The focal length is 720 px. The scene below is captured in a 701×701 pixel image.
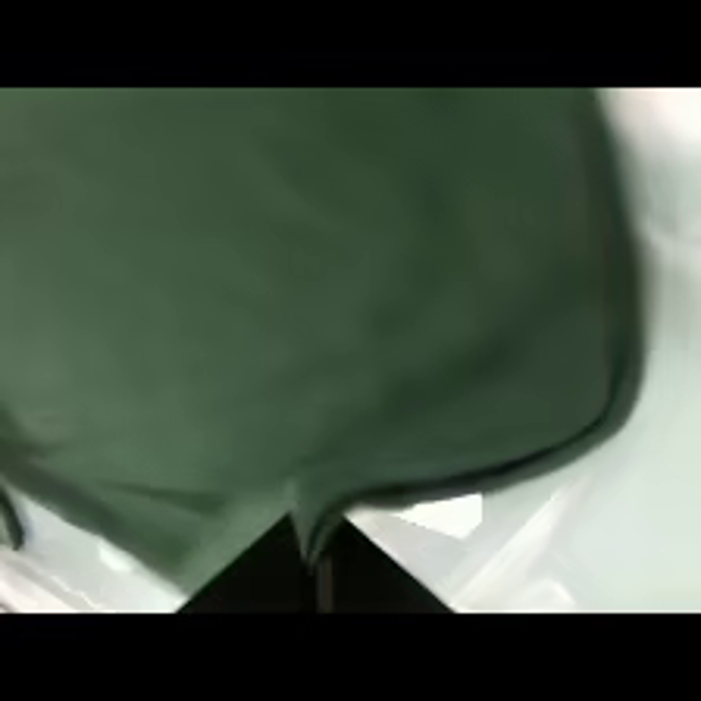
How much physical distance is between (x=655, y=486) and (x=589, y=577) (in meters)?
0.04

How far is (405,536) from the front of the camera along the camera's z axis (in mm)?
265

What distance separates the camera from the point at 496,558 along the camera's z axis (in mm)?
238

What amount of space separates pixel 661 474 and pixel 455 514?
0.239 feet

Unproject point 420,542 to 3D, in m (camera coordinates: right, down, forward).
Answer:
(0.042, 0.056, 0.260)

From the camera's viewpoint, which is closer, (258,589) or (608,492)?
(258,589)

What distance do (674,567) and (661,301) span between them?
0.251 feet

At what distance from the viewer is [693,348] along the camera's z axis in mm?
170

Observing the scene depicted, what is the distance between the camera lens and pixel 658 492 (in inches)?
7.51

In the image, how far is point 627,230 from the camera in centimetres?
16.9

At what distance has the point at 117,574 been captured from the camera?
45.3 cm

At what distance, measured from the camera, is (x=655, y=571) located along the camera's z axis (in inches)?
7.96

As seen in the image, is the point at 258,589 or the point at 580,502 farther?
the point at 580,502

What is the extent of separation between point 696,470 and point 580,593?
0.06 m

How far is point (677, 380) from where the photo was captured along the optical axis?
0.576 ft

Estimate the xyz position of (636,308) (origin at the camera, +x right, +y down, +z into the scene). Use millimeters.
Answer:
(82, -20, 176)

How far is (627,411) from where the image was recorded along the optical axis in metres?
0.19

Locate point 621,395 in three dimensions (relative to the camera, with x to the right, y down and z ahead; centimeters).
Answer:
(8.4, 0.2, 19.0)

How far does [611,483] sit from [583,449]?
0.01m

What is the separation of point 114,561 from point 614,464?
0.33 m
